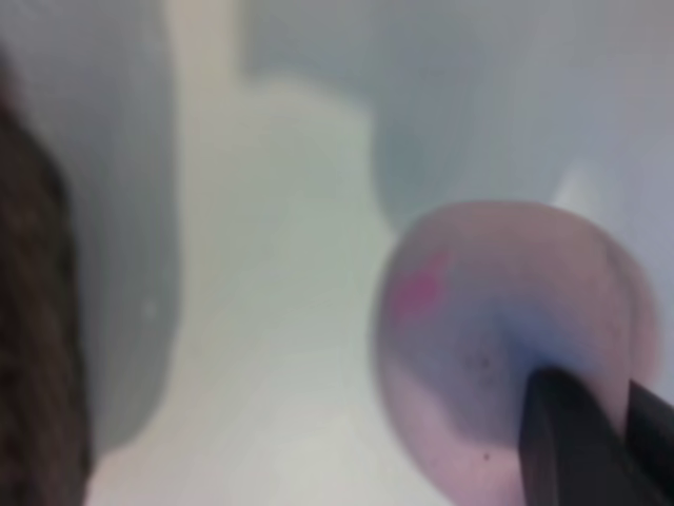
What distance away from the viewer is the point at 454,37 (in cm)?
20.2

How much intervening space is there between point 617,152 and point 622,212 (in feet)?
0.07

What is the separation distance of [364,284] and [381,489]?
85 mm

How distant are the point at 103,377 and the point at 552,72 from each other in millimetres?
213

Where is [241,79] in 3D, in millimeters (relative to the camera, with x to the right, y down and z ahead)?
(-38, -61, 206)

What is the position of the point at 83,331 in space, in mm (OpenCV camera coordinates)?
(-104, 37, 221)

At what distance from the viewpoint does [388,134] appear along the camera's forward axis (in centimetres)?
20.8

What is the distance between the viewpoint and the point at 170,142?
210 millimetres

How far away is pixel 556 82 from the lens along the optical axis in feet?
0.67

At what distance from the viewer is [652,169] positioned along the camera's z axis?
20.7cm

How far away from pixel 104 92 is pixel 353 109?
0.311ft

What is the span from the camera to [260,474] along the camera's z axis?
22.6cm

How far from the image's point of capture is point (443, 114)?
0.677 feet

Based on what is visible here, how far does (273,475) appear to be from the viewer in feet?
0.74

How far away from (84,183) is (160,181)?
0.098 feet

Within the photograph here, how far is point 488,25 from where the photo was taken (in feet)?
0.66

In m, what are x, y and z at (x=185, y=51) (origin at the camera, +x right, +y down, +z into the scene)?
(-0.058, -0.072, 0.205)

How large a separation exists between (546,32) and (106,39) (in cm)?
16.3
